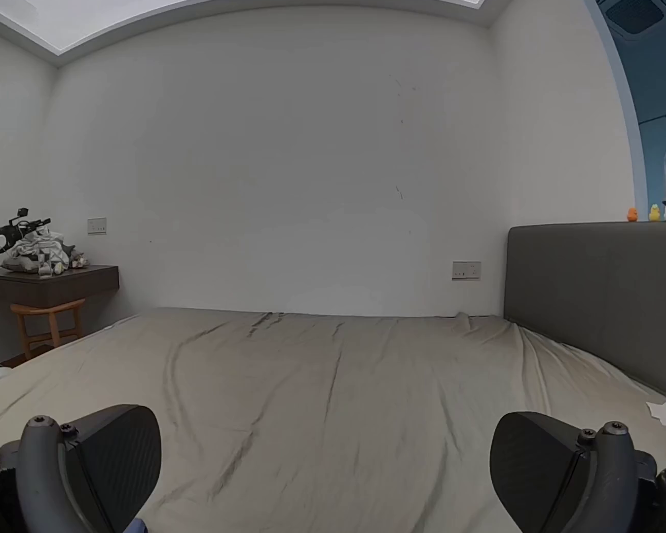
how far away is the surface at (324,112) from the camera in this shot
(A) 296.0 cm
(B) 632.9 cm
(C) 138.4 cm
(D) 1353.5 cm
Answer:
C
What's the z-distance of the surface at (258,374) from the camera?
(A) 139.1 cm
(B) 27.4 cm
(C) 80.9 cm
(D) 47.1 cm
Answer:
C
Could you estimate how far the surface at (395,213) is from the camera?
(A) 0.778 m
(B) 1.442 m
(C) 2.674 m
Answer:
B
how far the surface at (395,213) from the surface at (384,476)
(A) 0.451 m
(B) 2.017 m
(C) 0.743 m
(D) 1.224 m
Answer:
D
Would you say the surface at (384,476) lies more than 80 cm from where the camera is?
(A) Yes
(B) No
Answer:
B
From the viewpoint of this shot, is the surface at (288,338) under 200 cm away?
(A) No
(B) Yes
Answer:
B
